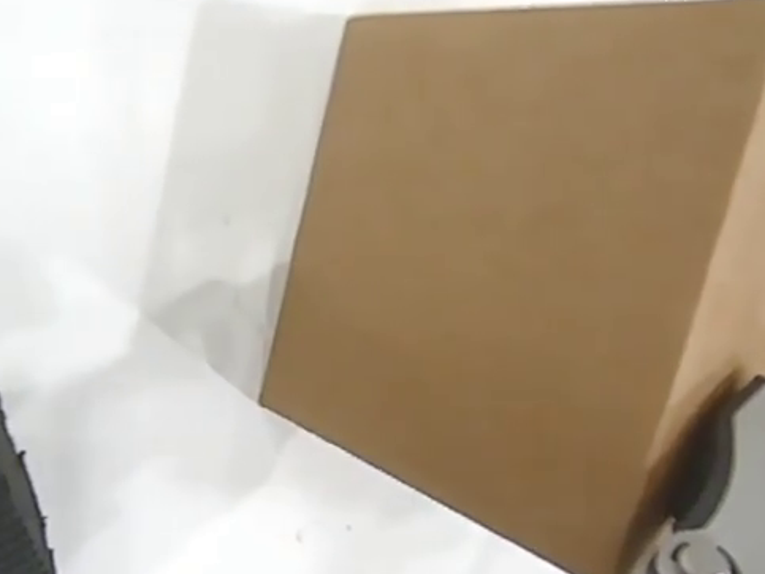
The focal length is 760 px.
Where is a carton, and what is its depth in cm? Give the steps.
Location: (563, 268)
Opposite edges: (474, 518), (664, 2)
Apparent span = √((664 − 474)² + (518 − 2)²) = 550 px
Actual span ≈ 8.2 cm
Distance = focal length × actual span ÷ apparent span = 760 × 8.2 ÷ 550 = 11.3 cm
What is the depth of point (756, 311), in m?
0.117
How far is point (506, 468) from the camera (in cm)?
12.0
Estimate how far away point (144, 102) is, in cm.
12.5
